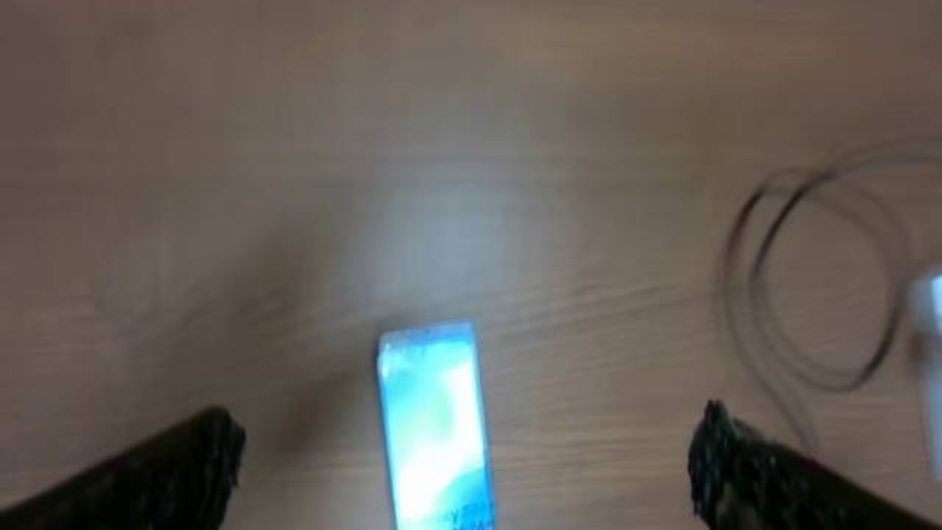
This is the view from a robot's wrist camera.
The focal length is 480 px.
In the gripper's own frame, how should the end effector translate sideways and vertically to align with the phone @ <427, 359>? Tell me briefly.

You'd move 3.3 cm left and 14.8 cm down.

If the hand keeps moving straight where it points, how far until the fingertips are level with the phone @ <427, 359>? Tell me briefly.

21.9 cm along the approach axis.

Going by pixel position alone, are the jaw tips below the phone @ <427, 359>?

Yes.

